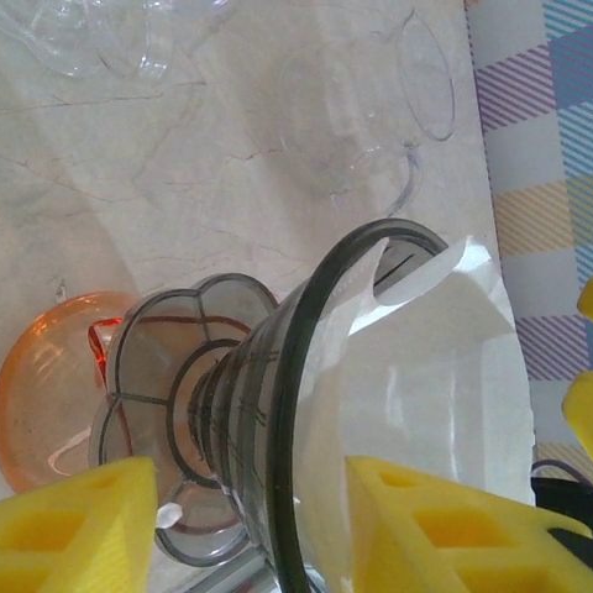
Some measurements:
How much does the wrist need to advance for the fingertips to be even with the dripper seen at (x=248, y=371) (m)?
0.021
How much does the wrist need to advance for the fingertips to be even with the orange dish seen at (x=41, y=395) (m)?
0.104
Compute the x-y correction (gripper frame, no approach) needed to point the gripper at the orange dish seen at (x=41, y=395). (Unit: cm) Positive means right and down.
-8.9, 5.9
